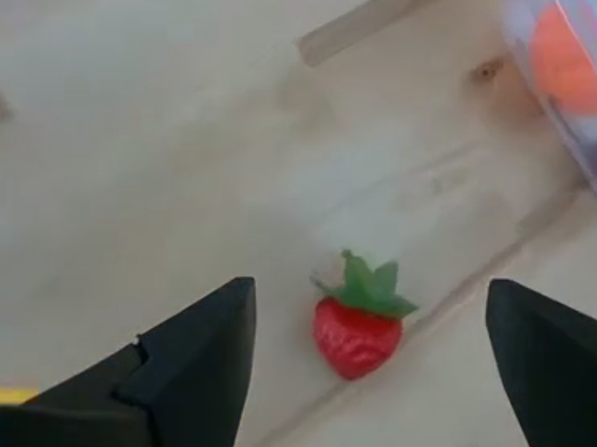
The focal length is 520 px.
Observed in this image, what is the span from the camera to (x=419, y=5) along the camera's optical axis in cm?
20.5

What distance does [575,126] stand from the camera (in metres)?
0.214

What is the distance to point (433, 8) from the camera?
8.12 inches

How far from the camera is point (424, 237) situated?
0.684ft

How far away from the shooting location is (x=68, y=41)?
175 mm

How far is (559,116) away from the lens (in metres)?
0.215

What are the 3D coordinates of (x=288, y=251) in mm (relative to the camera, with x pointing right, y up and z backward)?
(-3, -10, -195)

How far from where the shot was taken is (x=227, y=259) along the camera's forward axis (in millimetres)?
189

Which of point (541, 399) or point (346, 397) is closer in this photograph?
point (541, 399)

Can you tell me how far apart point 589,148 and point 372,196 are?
0.327 ft

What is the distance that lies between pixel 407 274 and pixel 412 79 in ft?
0.256

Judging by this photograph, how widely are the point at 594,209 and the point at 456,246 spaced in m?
0.073

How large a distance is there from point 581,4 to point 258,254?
13.2cm

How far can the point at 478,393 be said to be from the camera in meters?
0.217

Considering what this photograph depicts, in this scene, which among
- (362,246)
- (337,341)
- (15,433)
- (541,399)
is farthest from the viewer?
(362,246)

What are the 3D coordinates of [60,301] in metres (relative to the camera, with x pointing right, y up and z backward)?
(-0.078, -0.026, -0.177)

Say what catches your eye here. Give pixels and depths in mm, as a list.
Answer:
- strawberry [359,330]: 175 mm

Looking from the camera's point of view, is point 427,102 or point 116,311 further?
point 427,102
